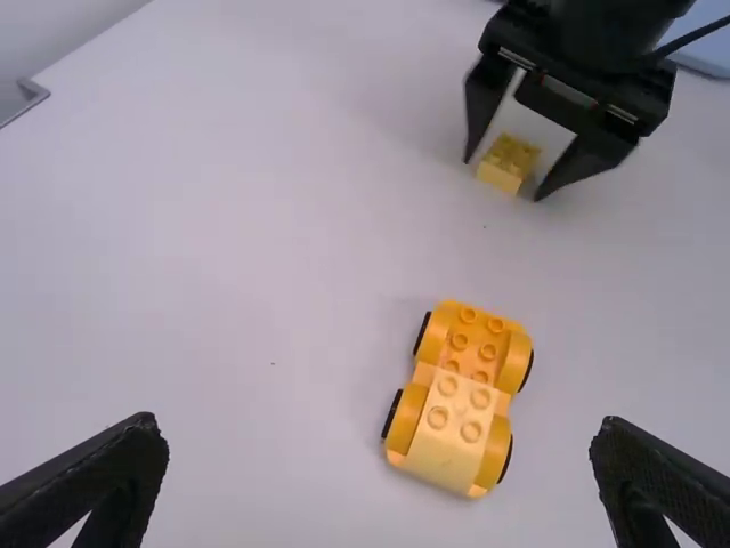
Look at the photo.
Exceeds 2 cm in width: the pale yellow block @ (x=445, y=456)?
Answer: yes
